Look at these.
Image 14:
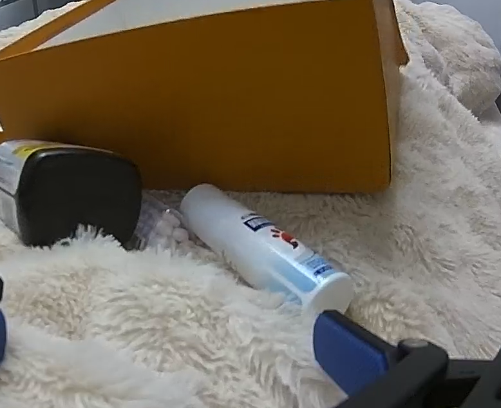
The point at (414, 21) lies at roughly 70.0 centimetres from the camera.
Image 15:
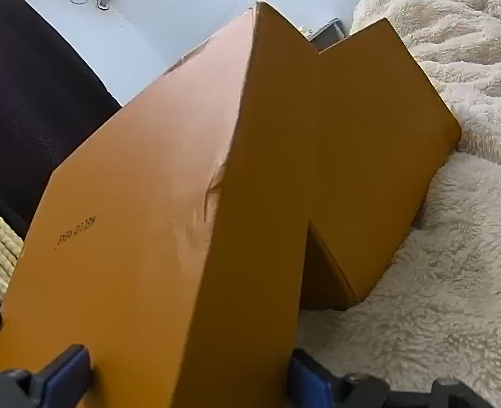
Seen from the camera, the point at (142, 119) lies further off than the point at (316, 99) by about 2.3 centimetres.
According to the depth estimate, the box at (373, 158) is 19.5 centimetres from the camera.
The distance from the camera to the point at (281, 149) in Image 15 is 12.7 centimetres.
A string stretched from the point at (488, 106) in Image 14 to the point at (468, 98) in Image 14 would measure 7.8 centimetres.
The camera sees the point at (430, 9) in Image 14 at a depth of 76.3 centimetres.
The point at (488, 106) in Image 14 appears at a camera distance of 76.6 centimetres.
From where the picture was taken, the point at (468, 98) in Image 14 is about 72.1 centimetres away.
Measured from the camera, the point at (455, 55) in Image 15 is 39.3 centimetres away.
